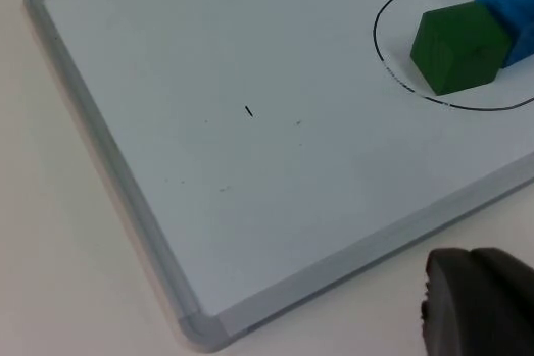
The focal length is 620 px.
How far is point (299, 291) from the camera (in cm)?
40.6
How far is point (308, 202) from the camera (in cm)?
45.0
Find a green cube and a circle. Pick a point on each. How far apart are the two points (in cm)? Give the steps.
Green cube: pixel (459, 50), depth ≈ 47.9 cm
Circle: pixel (517, 88), depth ≈ 51.4 cm
Difference in the image plane ≈ 6.5 cm
Depth difference = 51.4 − 47.9 = 3.5 cm
Straight-line distance = √(difference in the image plane² + depth difference²) = √(6.5² + 3.5²) = 7.4 cm
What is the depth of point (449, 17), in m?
0.497
